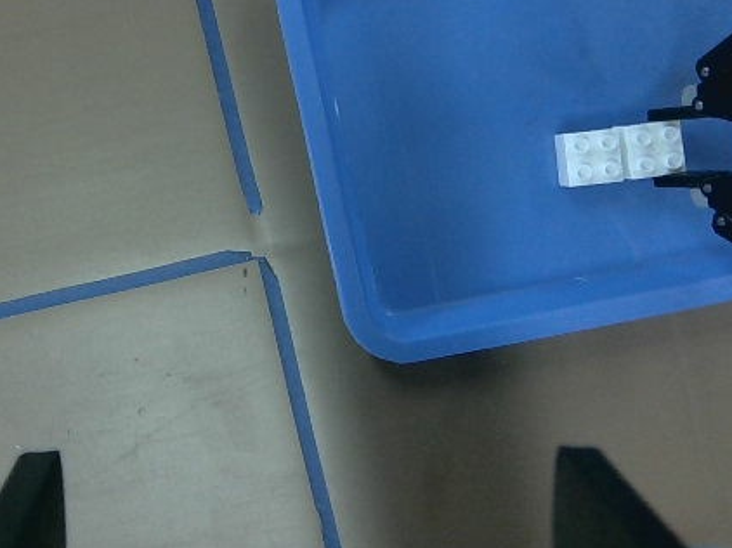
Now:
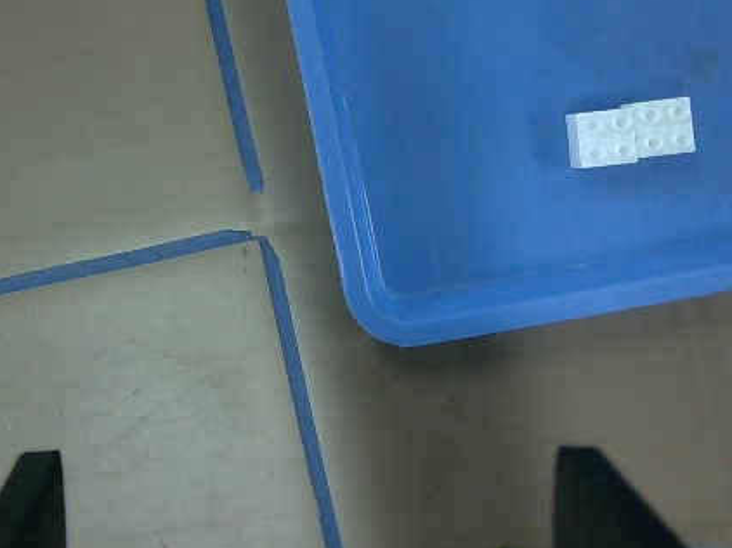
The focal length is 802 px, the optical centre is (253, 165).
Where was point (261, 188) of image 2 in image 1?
[259, 210]
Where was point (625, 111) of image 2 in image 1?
[611, 132]
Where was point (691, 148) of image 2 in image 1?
[682, 169]
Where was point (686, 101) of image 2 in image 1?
[676, 124]
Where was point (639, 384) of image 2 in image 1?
[629, 395]
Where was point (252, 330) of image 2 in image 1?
[253, 348]
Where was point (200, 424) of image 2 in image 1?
[204, 440]
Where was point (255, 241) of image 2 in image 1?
[255, 262]
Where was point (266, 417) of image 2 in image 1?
[268, 433]
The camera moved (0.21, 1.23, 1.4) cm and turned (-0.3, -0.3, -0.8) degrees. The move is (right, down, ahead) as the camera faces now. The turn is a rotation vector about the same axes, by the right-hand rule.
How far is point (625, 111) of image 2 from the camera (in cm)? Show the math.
In image 1: (611, 132)
Lens distortion: small
Without the rotation = (611, 132) rotated by (0.3, 0.3, 0.8) degrees = (617, 133)
Parallax in y = 133 - 111 = 22 px
Pixels from centre = 133 - 165 = -32 px
Depth = (focal length × move down - pixels from centre × move ahead) / parallax = (802 × 1.23 - (-32) × 1.4) / 22 = (986.46 - (-44.8)) / 22 = 1031.26 / 22 = 46.9 cm
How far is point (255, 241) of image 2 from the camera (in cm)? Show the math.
In image 1: (255, 262)
Lens distortion: small
Without the rotation = (255, 262) rotated by (0.3, 0.3, 0.8) degrees = (258, 258)
Parallax in y = 258 - 241 = 17 px
Pixels from centre = 258 - 165 = 93 px
Depth = (focal length × move down - pixels from centre × move ahead) / parallax = (802 × 1.23 - 93 × 1.4) / 17 = (986.46 - 130.2) / 17 = 856.26 / 17 = 50.4 cm
